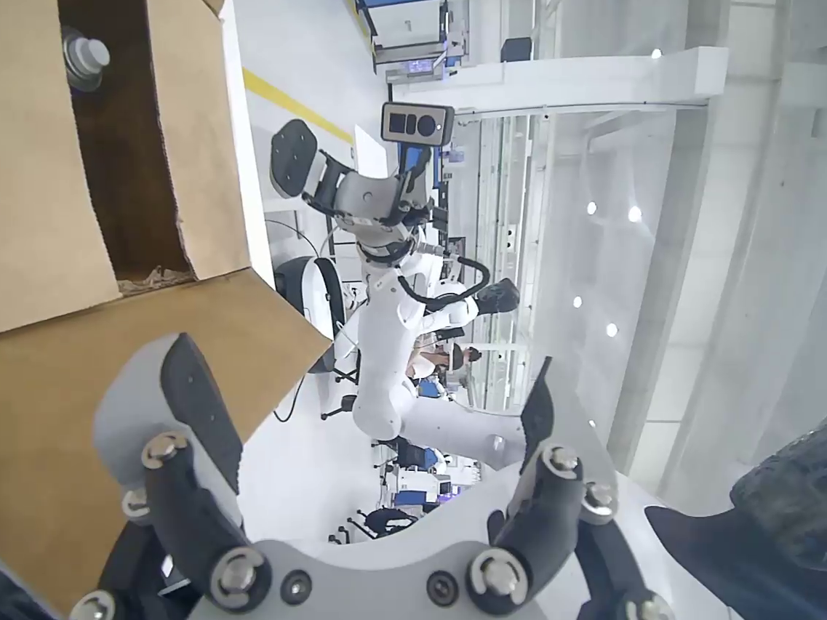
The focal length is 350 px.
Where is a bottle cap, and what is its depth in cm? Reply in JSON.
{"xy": [83, 54], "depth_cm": 22.1}
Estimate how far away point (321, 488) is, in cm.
306.9
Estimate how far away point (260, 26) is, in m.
1.985
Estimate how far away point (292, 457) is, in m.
2.495
